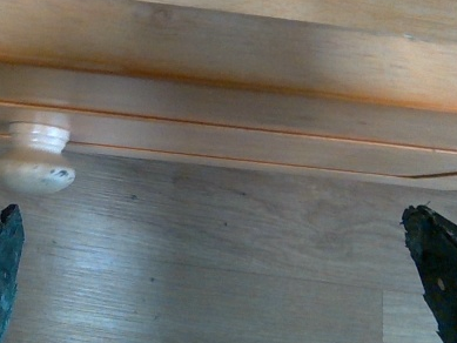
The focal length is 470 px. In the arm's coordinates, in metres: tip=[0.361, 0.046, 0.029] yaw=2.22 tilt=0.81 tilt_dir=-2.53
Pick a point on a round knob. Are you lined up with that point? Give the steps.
Round knob: at (34, 168)
Where the gripper would land, going straight down: (156, 241)
Gap right in the image ~ -0.045 m
Gap up in the image ~ 0.015 m
Image right, in the arm's axes = (cos(yaw), sin(yaw)) = (cos(2.22), sin(2.22)) = (-0.605, 0.797)
Image up, in the arm's axes = (-sin(yaw), cos(yaw)) = (-0.797, -0.605)
Move = gap right * image right + gap up * image up = -0.045 * (-0.605, 0.797) + 0.015 * (-0.797, -0.605) = (0.015, -0.045) m
New position = tip + move = (0.361, 0.046) + (0.015, -0.045) = (0.376, 0.001) m
Distance to move = sqrt(0.015**2 + (-0.045)**2) = 0.047 m
Lined up (within 0.02 m)? 0.047 >= 0.02, so no
